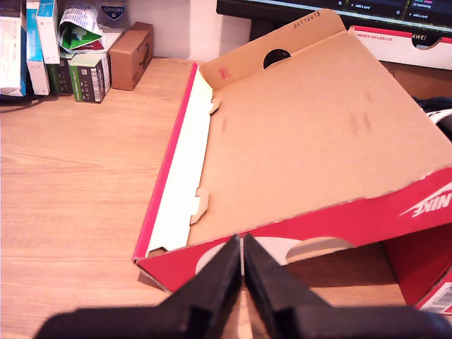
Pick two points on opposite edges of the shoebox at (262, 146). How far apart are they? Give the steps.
True span ≈ 19.9 cm
Endpoints: (159, 172), (420, 108)
Apparent span = √((420 − 159)² + (172 − 108)²) = 269 px
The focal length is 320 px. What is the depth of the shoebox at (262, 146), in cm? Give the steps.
Distance = focal length × true span / apparent span = 320 × 19.9 / 269 = 23.7 cm
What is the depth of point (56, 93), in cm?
42.6
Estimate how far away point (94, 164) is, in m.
0.327
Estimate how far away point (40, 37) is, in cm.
36.5
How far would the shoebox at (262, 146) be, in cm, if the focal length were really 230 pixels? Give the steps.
Distance = focal length × true span / apparent span = 230 × 19.9 / 269 = 17.0 cm
